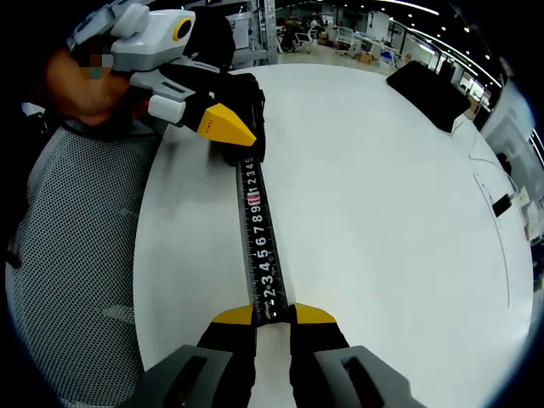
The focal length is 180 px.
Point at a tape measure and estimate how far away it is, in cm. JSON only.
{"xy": [263, 268], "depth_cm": 11.6}
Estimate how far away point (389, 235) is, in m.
0.147
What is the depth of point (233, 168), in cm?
18.6
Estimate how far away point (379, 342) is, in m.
0.105
